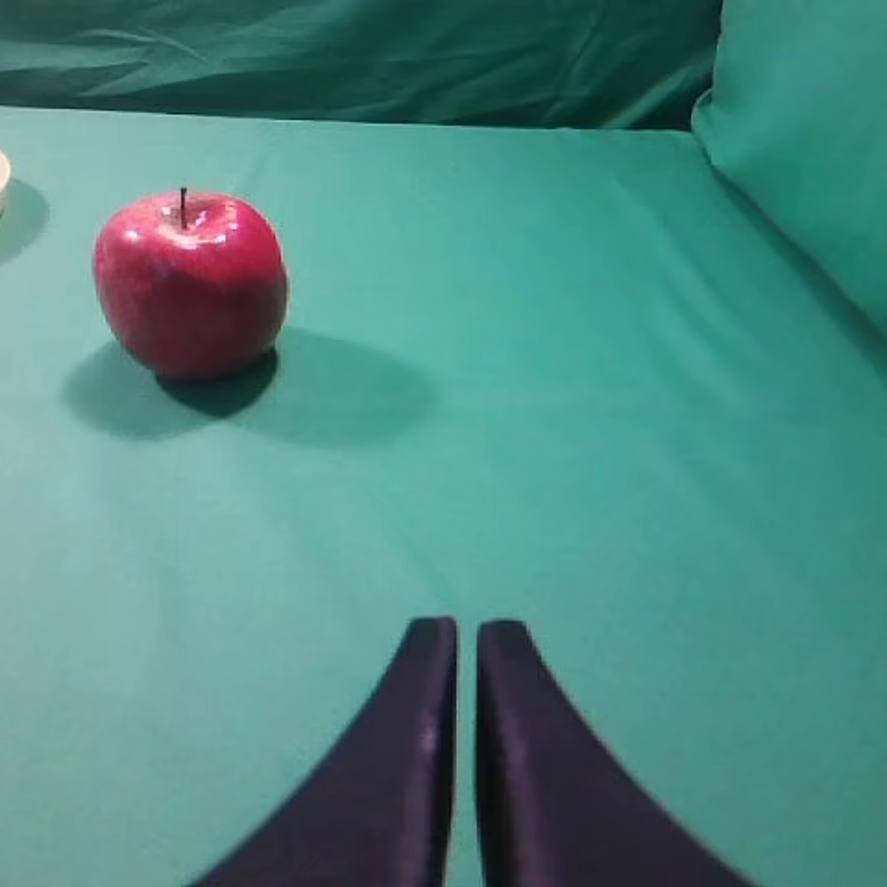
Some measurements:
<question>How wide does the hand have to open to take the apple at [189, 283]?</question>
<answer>7.3 centimeters</answer>
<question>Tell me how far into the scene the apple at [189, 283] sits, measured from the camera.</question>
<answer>34.6 centimeters</answer>
